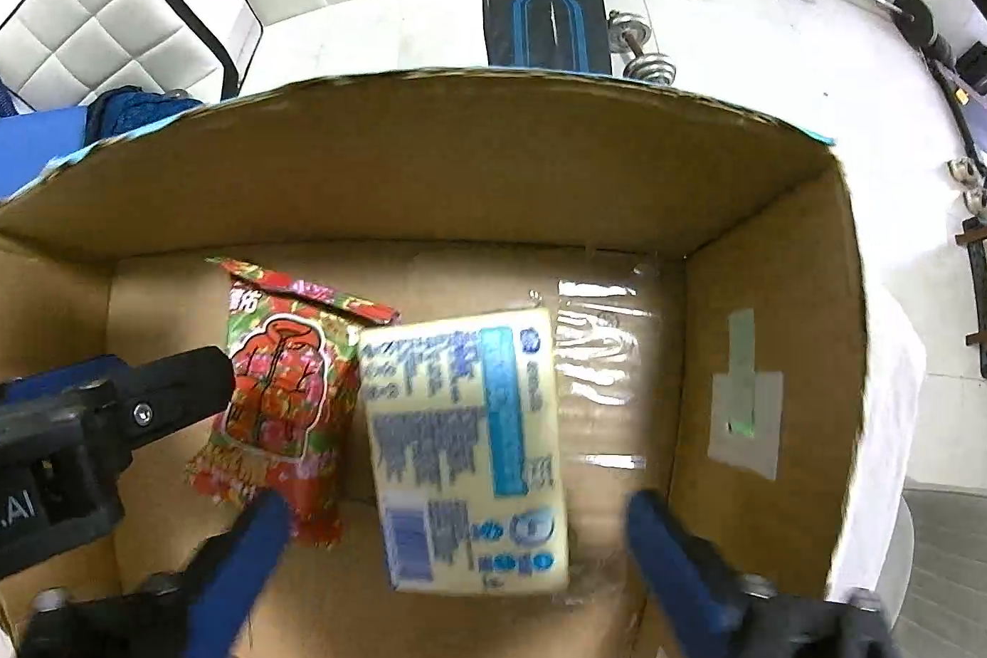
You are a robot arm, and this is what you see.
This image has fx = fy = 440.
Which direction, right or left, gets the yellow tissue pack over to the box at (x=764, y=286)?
Right
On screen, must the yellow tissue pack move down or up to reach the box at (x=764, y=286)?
Up
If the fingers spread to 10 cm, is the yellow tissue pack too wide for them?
No
